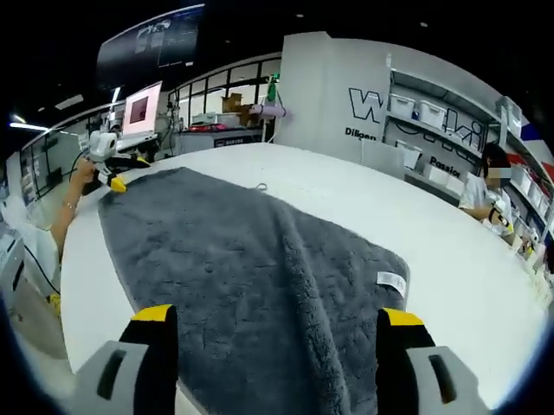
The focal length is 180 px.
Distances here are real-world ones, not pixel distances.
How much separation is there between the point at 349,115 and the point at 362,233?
2.69 meters

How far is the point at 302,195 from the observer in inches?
17.34

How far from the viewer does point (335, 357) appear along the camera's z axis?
11.9 centimetres

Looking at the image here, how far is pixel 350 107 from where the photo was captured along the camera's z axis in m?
2.19

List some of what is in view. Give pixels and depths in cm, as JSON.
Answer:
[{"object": "monitor", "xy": [141, 107], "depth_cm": 52.6}, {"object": "towel", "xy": [242, 259], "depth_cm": 22.7}, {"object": "white label", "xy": [391, 281], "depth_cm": 20.8}]

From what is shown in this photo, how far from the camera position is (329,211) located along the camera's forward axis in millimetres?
383

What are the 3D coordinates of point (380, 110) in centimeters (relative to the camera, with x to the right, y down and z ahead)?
(149.2, -162.2, 197.8)

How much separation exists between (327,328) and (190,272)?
164 millimetres

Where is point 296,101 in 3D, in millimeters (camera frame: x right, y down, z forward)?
(293, -1895, 2418)

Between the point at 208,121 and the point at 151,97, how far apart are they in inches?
90.63

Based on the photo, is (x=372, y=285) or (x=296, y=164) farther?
(x=296, y=164)

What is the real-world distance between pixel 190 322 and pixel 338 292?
0.535 feet

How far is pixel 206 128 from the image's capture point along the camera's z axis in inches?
84.30

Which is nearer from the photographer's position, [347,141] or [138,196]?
[138,196]

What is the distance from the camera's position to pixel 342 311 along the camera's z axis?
16.8 cm

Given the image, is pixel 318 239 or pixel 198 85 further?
pixel 198 85

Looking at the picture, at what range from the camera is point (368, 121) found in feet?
7.06

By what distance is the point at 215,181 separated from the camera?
1.487 feet
